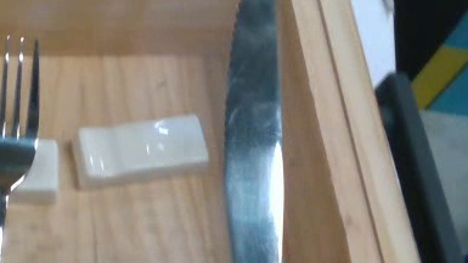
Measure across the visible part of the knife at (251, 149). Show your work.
Actual size ≈ 1.3 cm
Endpoints: (225, 149), (281, 149)
Apparent size = 281 - 225 = 56 px
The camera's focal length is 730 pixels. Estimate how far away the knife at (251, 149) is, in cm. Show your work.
Depth = focal length · actual size / apparent size = 730 · 1.3 / 56 = 16.9 cm
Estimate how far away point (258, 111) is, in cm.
17.8
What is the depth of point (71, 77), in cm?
44.6
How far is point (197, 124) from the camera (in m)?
0.426
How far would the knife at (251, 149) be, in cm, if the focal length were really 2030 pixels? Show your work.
Depth = focal length · actual size / apparent size = 2030 · 1.3 / 56 = 47.1 cm
